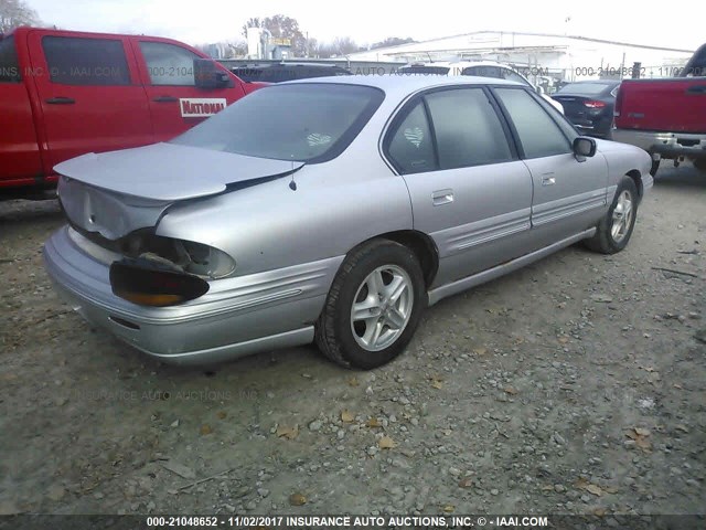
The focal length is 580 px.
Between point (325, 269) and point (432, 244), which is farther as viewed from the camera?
point (432, 244)

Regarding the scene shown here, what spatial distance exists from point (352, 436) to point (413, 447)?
0.28m

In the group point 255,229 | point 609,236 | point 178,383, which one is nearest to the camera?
point 255,229

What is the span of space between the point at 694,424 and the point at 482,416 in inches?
39.0

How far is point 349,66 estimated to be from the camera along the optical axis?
1788 cm

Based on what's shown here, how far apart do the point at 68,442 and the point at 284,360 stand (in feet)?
3.67

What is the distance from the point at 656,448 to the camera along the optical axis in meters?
2.55

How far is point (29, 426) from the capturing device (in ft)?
8.55

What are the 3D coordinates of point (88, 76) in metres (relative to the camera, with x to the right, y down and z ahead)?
(-2.61, -1.86, 5.69)

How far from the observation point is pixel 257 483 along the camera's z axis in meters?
2.32

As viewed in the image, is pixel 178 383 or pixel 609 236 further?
pixel 609 236

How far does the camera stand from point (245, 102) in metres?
3.71

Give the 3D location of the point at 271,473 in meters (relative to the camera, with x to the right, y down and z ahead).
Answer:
(-0.33, 0.86, 2.37)

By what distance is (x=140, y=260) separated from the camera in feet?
7.87

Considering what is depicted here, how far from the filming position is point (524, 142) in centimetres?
393

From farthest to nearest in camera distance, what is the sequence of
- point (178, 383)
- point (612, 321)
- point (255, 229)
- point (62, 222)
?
point (62, 222) > point (612, 321) > point (178, 383) > point (255, 229)

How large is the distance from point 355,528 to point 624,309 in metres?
2.73

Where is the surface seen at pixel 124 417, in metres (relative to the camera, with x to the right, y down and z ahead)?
(-1.07, 0.71, 2.69)

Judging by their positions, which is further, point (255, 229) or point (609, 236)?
point (609, 236)

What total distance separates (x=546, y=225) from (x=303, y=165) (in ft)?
6.85

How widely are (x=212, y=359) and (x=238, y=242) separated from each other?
53 cm

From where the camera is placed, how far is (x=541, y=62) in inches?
1617

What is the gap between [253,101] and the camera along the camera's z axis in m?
3.66
